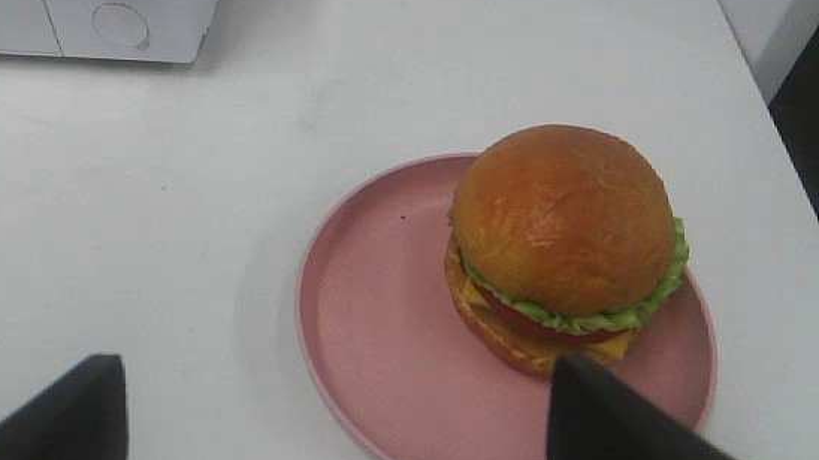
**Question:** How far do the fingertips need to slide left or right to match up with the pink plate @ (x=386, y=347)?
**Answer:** Right: 2.8 centimeters.

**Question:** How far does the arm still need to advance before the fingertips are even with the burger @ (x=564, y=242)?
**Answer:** Approx. 18.5 centimeters.

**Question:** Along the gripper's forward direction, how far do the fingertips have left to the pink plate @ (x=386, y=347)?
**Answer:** Approx. 23.6 centimeters.

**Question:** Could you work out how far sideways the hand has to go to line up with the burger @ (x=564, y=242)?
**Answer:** Right: 9.7 centimeters.

